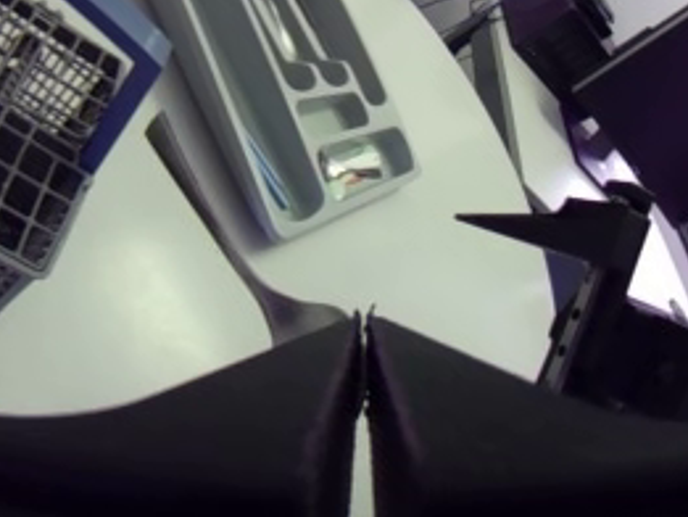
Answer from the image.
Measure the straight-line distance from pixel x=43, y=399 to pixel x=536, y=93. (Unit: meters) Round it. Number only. 1.33
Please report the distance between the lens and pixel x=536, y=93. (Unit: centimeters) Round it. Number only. 138
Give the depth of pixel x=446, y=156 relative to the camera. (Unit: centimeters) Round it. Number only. 87
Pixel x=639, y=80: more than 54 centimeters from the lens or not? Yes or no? Yes
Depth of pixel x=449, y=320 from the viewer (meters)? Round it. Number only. 0.71
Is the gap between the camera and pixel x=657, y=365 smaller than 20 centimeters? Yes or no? No
